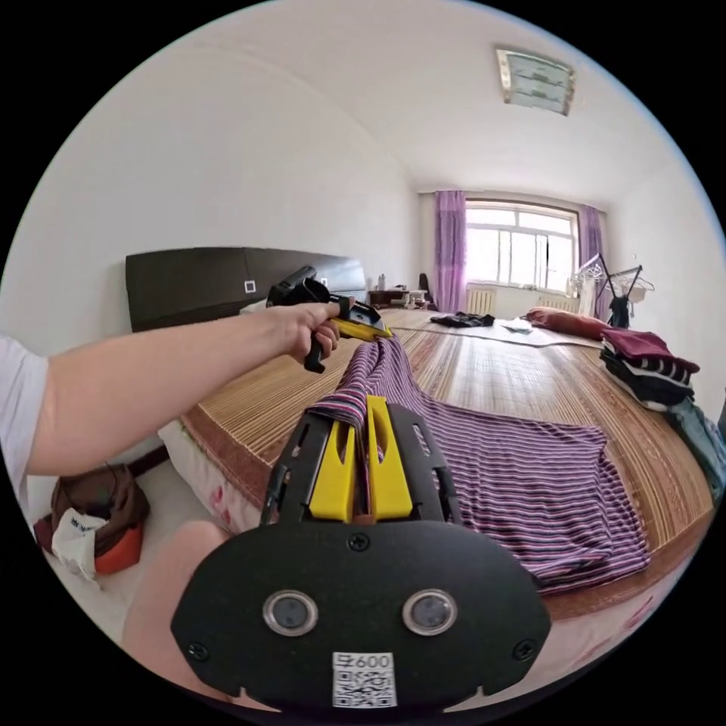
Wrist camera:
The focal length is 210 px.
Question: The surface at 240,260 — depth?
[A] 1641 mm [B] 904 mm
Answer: [A] 1641 mm

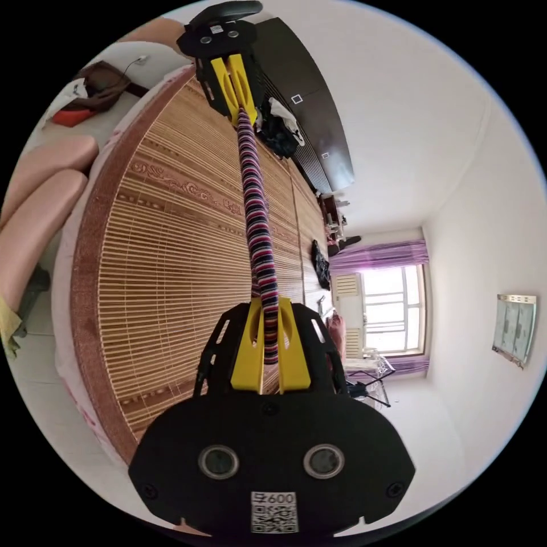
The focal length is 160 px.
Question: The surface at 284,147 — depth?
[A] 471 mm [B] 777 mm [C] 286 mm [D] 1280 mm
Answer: [D] 1280 mm

